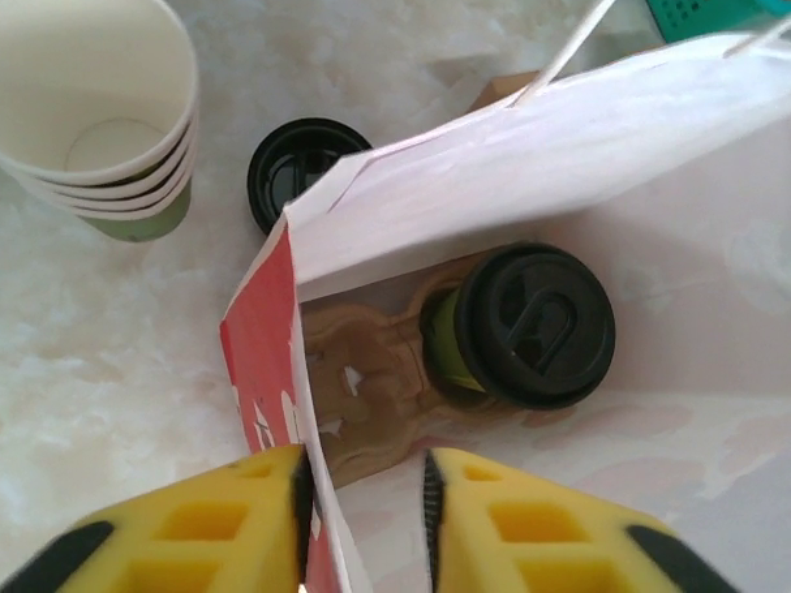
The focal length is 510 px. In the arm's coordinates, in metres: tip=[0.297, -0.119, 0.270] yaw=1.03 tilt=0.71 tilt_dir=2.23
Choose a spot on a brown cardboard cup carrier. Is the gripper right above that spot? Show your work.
Brown cardboard cup carrier: at (368, 385)
Going straight down, the gripper lands at: (252, 412)
Offset right in the picture ~ 0.069 m
Offset up in the picture ~ 0.018 m
Picture right, in the arm's axes = (cos(yaw), sin(yaw)) = (cos(1.03), sin(1.03)) = (0.515, 0.857)
Picture up, in the arm's axes = (-sin(yaw), cos(yaw)) = (-0.857, 0.515)
Move = offset right * picture right + offset up * picture up = 0.069 * (0.515, 0.857) + 0.018 * (-0.857, 0.515) = (0.020, 0.068) m
New position = tip + move = (0.297, -0.119) + (0.020, 0.068) = (0.317, -0.051) m
Distance to move = sqrt(0.020**2 + 0.068**2) = 0.071 m
Lined up (within 0.02 m)? 0.071 >= 0.02, so no
